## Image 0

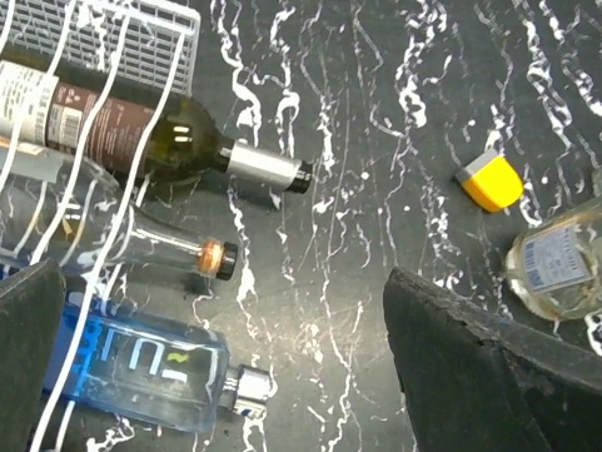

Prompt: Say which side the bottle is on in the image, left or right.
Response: left

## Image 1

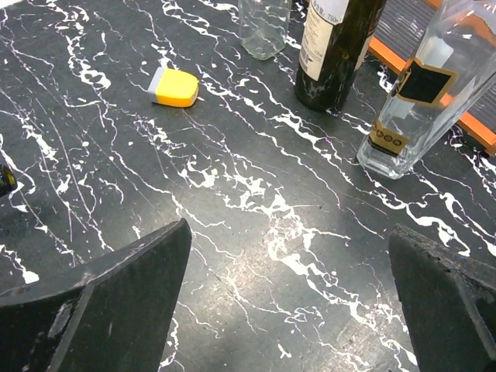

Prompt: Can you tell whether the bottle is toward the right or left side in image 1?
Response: right

